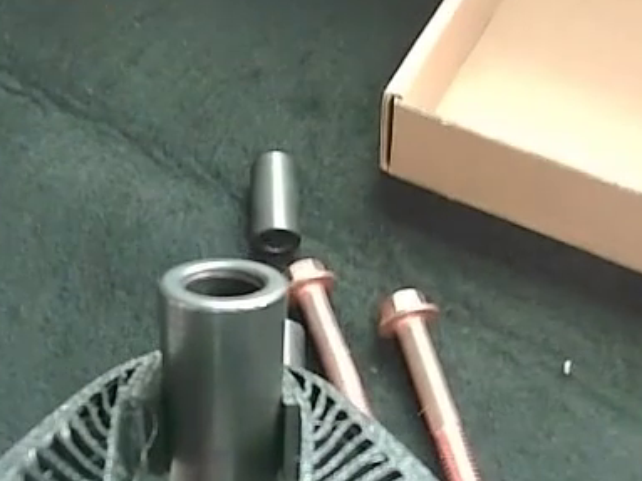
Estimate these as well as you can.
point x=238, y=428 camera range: 5 in
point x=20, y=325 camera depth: 10 in
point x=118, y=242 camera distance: 11 in
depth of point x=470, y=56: 13 in
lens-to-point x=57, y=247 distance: 11 in
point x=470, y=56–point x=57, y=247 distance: 7 in
